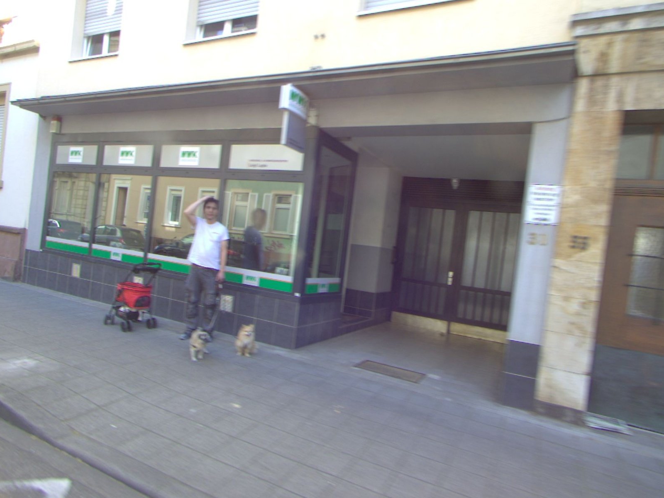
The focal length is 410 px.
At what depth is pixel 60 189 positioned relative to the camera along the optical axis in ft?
27.0

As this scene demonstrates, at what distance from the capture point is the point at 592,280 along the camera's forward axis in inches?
151

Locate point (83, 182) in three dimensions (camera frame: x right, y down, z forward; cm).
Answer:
(-518, -132, 867)

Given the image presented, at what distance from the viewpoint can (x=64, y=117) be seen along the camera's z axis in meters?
7.87

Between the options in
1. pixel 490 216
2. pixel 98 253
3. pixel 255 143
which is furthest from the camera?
pixel 490 216

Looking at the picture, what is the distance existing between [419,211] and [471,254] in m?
2.19

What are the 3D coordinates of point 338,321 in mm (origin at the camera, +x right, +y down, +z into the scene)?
(96, 1080, 6358)

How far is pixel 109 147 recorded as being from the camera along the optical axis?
725 cm

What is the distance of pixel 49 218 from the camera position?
8015 millimetres

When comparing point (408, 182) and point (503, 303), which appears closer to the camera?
point (503, 303)

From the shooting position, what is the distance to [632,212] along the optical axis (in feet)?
13.3

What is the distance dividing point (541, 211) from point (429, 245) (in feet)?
13.8

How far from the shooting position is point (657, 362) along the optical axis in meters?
3.87

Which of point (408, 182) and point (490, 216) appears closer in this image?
point (490, 216)

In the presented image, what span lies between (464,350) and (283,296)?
3210mm

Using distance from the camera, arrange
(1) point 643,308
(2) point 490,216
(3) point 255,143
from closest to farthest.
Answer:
(1) point 643,308 → (3) point 255,143 → (2) point 490,216

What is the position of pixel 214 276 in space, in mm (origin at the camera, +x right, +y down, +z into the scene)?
(-1526, 346, 5349)

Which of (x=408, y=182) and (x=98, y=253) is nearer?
(x=98, y=253)

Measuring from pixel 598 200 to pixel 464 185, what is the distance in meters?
4.27

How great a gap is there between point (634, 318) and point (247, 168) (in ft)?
16.0

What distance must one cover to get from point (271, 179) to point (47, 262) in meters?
5.30

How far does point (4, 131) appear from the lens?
876 centimetres

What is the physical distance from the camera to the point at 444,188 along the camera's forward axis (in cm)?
819
